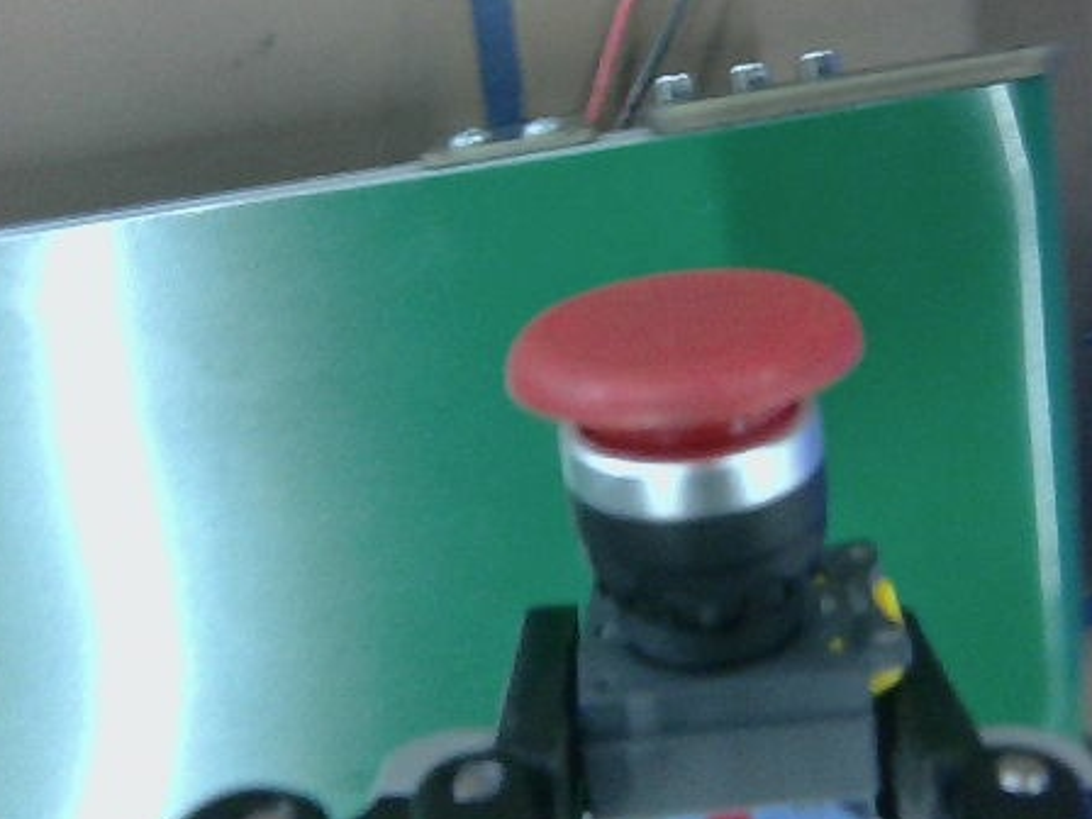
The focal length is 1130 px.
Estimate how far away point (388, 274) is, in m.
0.220
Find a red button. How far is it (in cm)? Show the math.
Location: (681, 354)
Edge pixels: (510, 358), (859, 358)
Size in pixels = 859 - 510 = 349 px
Actual size ≈ 4.2 cm
Distance from the camera = focal length × actual size / size in pixels = 1130 × 4.2 / 349 = 13.6 cm
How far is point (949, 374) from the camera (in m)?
0.230
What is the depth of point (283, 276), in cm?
21.9
